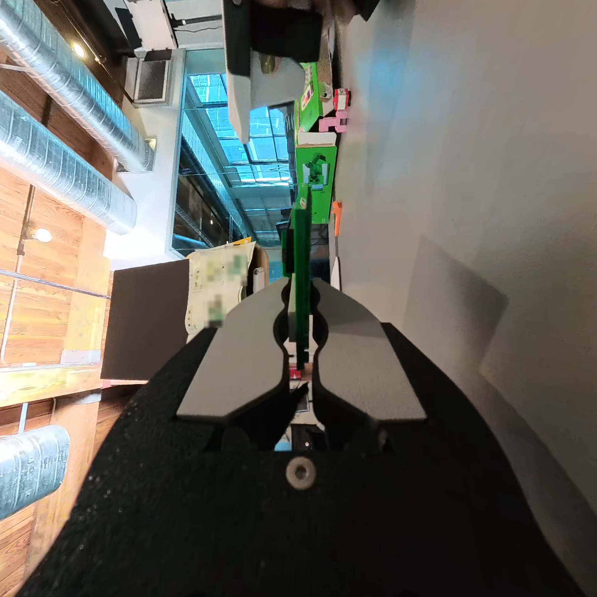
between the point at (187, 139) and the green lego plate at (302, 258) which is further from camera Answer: I think the point at (187, 139).
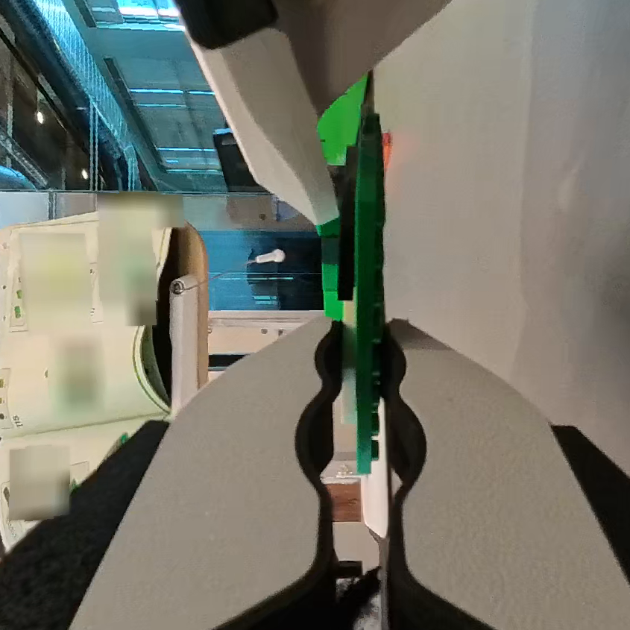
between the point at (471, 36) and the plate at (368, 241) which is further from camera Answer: I think the point at (471, 36).
